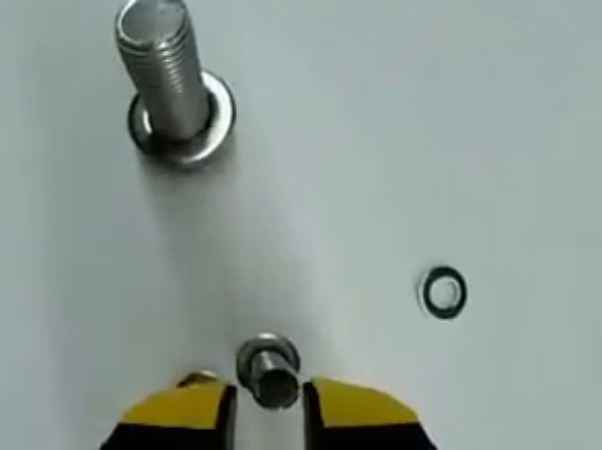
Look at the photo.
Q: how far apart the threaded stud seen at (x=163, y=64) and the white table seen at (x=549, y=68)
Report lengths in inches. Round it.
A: Roughly 7 in
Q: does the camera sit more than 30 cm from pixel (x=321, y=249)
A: No
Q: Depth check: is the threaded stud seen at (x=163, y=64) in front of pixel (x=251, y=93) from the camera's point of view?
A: Yes
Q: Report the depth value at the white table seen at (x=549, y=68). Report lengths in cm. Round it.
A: Roughly 18 cm
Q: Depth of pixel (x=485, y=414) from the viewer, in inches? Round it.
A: Roughly 6 in
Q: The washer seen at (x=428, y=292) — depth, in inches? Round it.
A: Roughly 6 in
